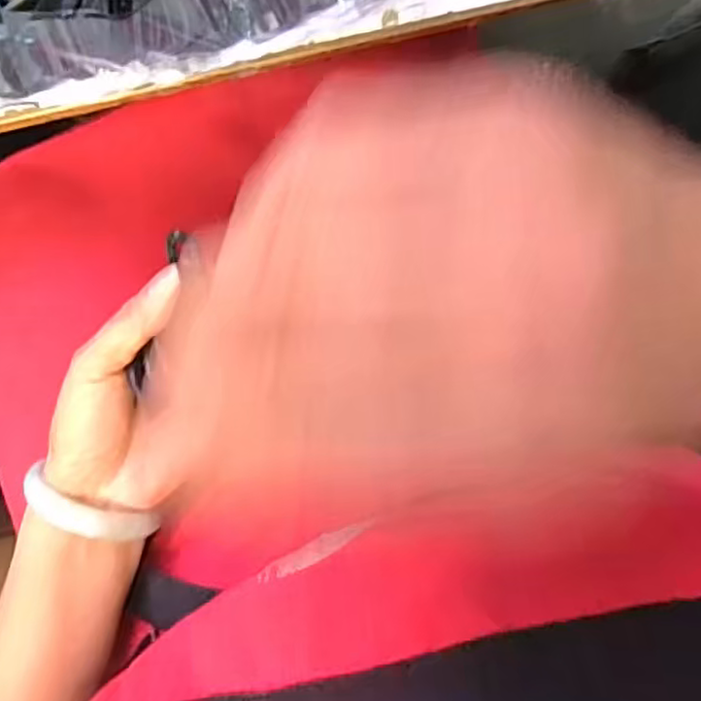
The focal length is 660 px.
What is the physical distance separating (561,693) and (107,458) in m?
0.206

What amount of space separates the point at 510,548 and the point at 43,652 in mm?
216

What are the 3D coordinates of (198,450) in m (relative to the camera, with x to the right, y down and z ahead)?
(-0.079, 0.048, 0.334)

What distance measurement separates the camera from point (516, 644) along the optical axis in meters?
0.214

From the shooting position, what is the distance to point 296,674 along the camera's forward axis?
23.5 centimetres

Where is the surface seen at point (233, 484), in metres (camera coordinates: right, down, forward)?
(-0.060, 0.063, 0.333)

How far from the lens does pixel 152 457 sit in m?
0.323

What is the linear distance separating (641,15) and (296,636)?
632mm

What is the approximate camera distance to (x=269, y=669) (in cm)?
24.0

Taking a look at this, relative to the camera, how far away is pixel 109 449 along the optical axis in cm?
31.3

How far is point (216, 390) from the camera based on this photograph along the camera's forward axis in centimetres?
33.7

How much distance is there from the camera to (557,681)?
20.4cm

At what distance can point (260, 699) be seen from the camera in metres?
0.236

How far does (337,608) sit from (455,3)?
0.292 metres

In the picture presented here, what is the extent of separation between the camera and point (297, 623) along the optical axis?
238 mm

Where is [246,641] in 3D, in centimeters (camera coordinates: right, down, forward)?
(-3.9, 9.9, 24.6)
